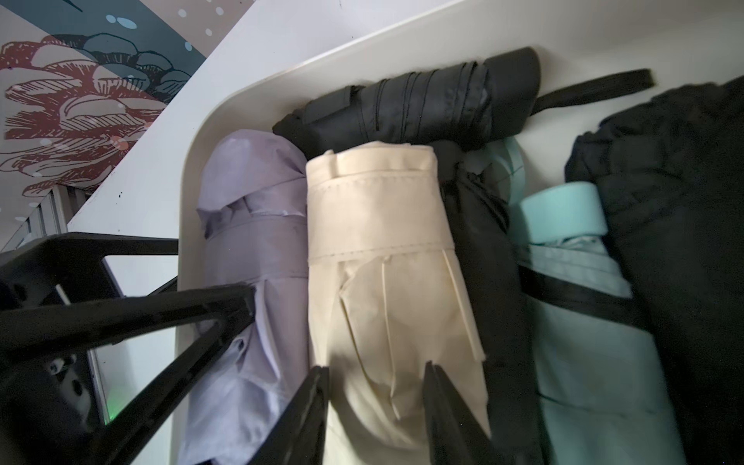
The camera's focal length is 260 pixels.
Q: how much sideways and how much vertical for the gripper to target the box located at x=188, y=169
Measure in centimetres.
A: left: 12.1 cm, then up: 4.5 cm
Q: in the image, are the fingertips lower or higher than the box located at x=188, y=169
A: lower
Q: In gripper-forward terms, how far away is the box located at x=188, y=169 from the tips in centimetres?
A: about 10.4 cm
